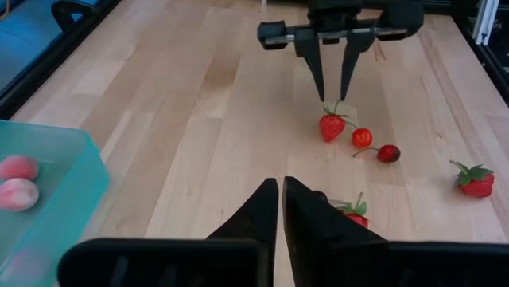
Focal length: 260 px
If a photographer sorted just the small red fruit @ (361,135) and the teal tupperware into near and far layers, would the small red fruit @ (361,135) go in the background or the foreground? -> the background
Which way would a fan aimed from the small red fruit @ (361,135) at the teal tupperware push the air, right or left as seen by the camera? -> left
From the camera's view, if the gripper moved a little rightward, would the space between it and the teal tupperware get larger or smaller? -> larger
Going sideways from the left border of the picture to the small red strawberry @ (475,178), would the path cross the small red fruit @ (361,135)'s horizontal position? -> yes
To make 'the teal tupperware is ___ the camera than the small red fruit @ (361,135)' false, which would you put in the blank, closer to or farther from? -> farther from
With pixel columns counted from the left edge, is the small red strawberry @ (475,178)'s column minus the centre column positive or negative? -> positive
